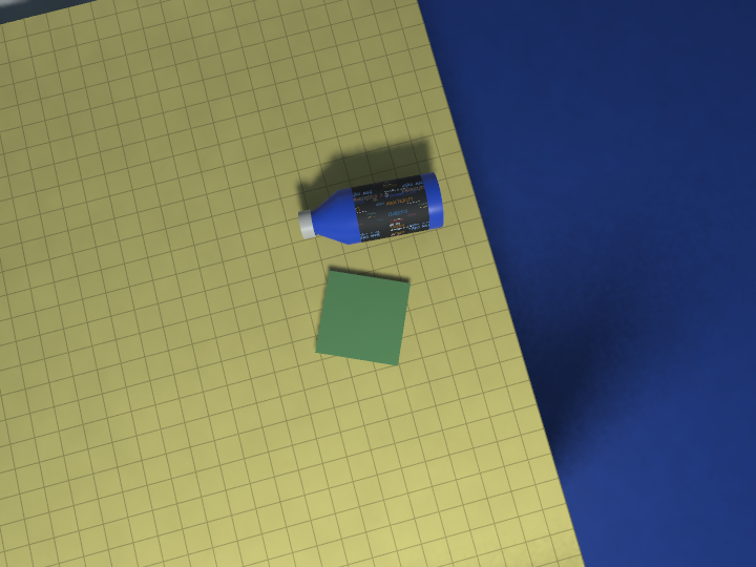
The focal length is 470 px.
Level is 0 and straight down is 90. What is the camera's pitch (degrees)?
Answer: approximately 84 deg
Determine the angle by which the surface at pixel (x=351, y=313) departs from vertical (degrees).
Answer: approximately 90 deg
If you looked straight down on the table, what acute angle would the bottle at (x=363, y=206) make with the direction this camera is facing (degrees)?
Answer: approximately 81 deg
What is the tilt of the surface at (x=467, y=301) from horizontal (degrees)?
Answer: approximately 0 deg
